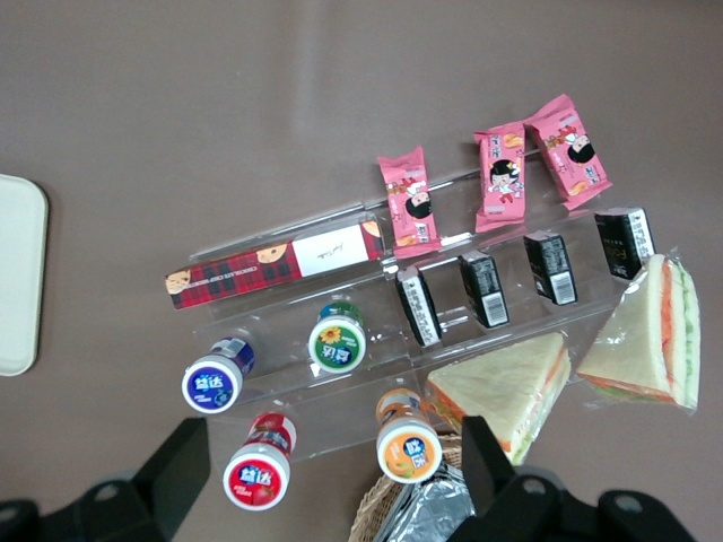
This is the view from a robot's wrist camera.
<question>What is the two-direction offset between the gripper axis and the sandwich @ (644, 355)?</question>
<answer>Right 9.5 inches, down 1.7 inches.</answer>
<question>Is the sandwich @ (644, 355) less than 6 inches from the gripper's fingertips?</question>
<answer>Nope.</answer>
